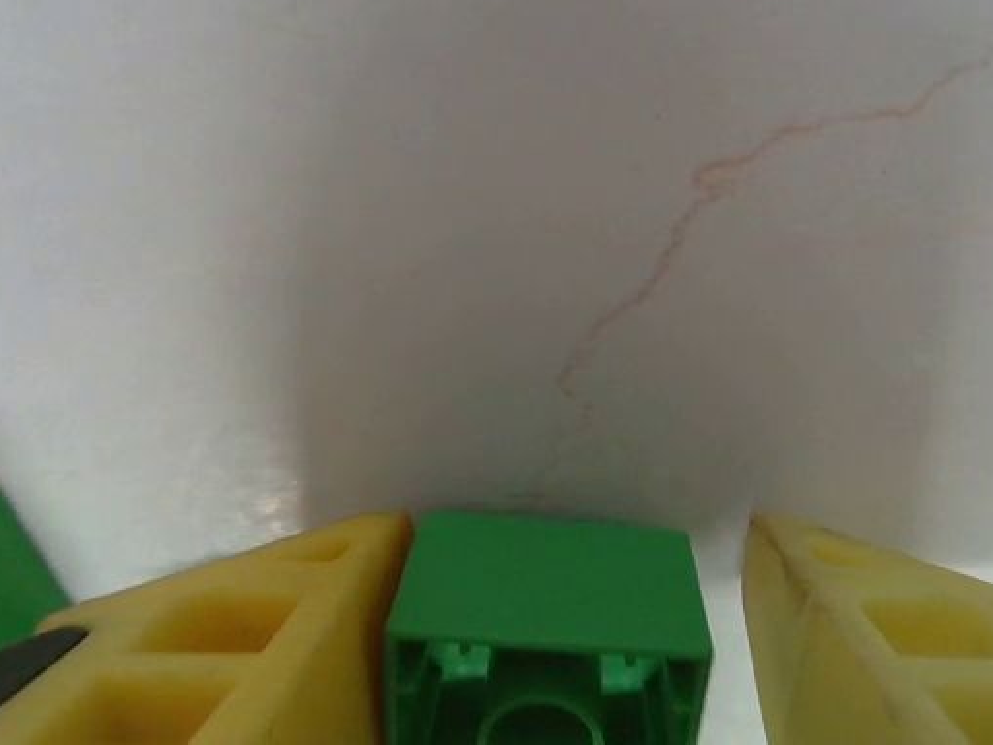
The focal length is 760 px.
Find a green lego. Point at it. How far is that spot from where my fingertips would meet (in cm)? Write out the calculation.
Where the fingertips would meet: at (583, 552), depth ~ 9.4 cm
Green lego: at (542, 606), depth ~ 7.6 cm
Forward = object depth - fingertip depth = 7.6 - 9.4 = -1.8 cm
Right of the fingertips ~ -0.4 cm
Down from the fingertips ~ -0.1 cm
Total distance = sqrt(forward**2 + right**2 + down**2) = sqrt((-1.8)**2 + (-0.4)**2 + (-0.1)**2) = 1.8 cm
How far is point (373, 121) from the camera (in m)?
0.078
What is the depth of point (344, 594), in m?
0.071
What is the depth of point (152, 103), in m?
0.077
